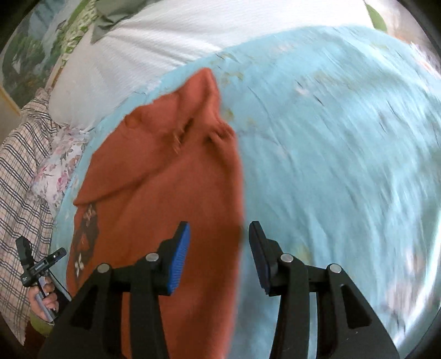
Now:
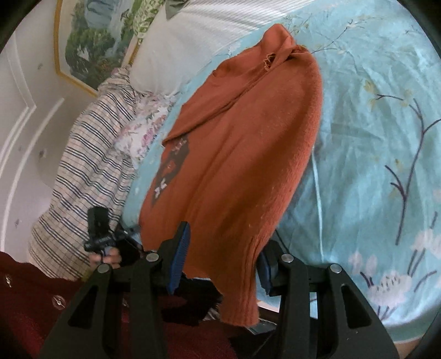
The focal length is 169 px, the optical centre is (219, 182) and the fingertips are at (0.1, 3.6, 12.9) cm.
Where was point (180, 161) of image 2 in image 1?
[91, 241]
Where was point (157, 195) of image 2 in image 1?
[77, 273]
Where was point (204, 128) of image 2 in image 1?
[112, 205]
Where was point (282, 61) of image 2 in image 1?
[199, 143]
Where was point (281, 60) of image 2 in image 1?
[197, 139]
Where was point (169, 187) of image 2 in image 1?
[87, 270]
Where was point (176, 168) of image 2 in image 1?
[89, 248]
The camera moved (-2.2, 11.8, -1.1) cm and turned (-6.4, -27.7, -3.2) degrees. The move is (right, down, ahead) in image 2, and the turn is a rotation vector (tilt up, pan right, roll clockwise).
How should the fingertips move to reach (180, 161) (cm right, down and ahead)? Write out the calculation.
Same point in image 1: (91, 241)
Lens distortion: too large to triangulate
Depth ≈ 35.1 cm
Right of the camera ≈ -8.3 cm
Down from the camera ≈ -4.4 cm
From the fingertips = (right, down, depth) - fingertips = (-8.3, -4.4, 35.1) - (0.1, 3.6, 12.9) = (-8.4, -8.0, 22.2) cm
Would the fingertips close on that exact spot? no
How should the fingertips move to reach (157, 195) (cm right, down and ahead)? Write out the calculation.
Same point in image 1: (77, 273)
Lens distortion: too large to triangulate
Depth ≈ 35.5 cm
Right of the camera ≈ -13.6 cm
Down from the camera ≈ 2.8 cm
From the fingertips = (right, down, depth) - fingertips = (-13.6, 2.8, 35.5) - (0.1, 3.6, 12.9) = (-13.7, -0.8, 22.6) cm
Would the fingertips close on that exact spot? no
